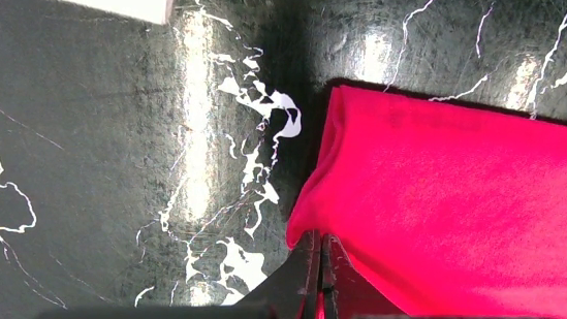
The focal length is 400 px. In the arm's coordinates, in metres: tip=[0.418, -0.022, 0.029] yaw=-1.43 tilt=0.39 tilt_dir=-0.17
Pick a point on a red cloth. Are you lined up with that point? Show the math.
Red cloth: pixel (467, 212)
Where the gripper would land: (318, 220)
Offset right in the picture ≈ 0.060 m
Offset up in the picture ≈ 0.003 m
Picture right, in the arm's axes = (cos(yaw), sin(yaw)) = (cos(-1.43), sin(-1.43)) = (0.140, -0.990)
Picture up, in the arm's axes = (-sin(yaw), cos(yaw)) = (0.990, 0.140)
Move = offset right · picture right + offset up · picture up = 0.060 · (0.140, -0.990) + 0.003 · (0.990, 0.140) = (0.011, -0.059) m
Goal = tip + move = (0.418, -0.022) + (0.011, -0.059) = (0.429, -0.081) m
Distance to move = √(0.011² + (-0.059)²) = 0.060 m
Lined up (within 0.02 m)? 0.060 ≥ 0.02, so no
